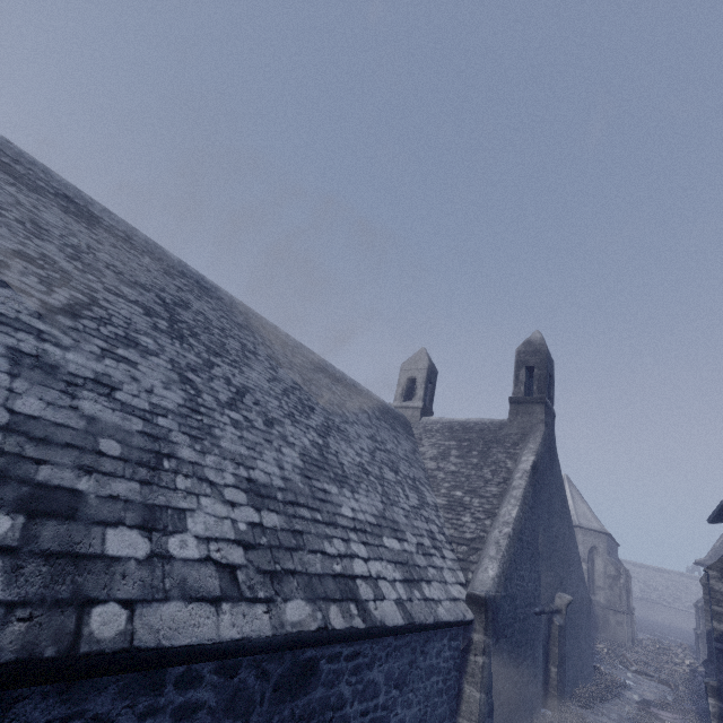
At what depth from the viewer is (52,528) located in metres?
2.65

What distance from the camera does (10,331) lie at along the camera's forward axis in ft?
12.1

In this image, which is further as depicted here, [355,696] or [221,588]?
[355,696]

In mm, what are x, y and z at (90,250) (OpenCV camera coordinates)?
(-4920, -2024, 6574)

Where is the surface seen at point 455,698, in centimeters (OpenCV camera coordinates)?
(168, 602, 645)

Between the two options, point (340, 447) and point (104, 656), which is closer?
point (104, 656)

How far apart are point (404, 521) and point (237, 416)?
4376mm

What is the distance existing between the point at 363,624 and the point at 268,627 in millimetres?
1507

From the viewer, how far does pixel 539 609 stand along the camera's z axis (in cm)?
1041

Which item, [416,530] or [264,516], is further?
[416,530]

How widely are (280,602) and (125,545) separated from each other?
1.63 meters

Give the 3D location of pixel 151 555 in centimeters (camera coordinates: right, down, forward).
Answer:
(-177, 164, 306)

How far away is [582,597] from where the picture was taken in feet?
49.5

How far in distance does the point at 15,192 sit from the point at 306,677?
28.0ft

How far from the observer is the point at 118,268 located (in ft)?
22.4

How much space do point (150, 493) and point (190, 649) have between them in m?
1.39

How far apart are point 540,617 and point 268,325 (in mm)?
12107

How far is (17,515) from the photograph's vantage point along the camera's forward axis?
2545mm

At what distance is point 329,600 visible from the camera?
4.24 meters

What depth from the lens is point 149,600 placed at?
2.77m

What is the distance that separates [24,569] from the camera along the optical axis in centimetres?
235

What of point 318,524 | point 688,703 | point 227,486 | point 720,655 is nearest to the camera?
point 227,486

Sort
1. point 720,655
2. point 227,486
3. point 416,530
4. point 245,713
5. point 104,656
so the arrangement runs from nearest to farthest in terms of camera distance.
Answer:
1. point 104,656
2. point 245,713
3. point 227,486
4. point 416,530
5. point 720,655
